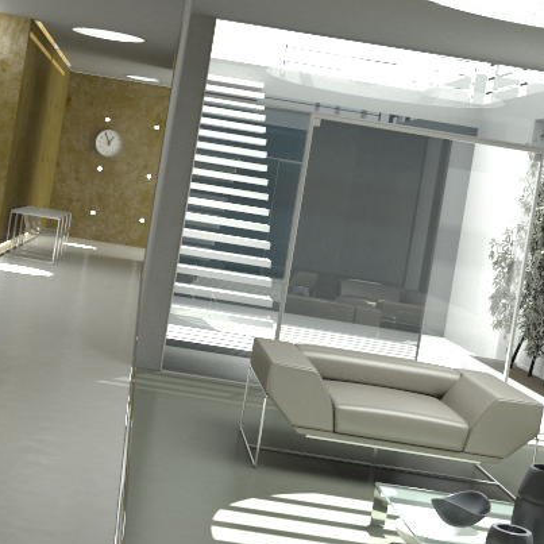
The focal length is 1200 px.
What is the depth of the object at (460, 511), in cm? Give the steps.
Edge pixels: (436, 512), (490, 502)
Real size ~ 22.9 cm
Size in pixels = sqrt((490 - 436)**2 + (512 - 502)**2) = 55 px
Depth = focal length * real size / size in pixels = 1200 * 22.9 / 55 = 499.6 cm
